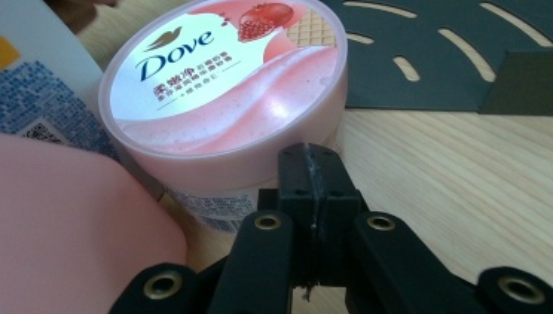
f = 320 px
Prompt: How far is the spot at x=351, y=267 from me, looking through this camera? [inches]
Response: approximately 3.1 in

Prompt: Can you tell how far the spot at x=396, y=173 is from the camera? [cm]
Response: approximately 16.1 cm

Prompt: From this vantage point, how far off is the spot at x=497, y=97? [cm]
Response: approximately 16.0 cm

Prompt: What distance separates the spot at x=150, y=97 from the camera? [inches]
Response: approximately 4.7 in

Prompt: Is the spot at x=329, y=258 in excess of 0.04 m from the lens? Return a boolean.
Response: true

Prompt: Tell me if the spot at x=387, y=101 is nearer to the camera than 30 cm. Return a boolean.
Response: true

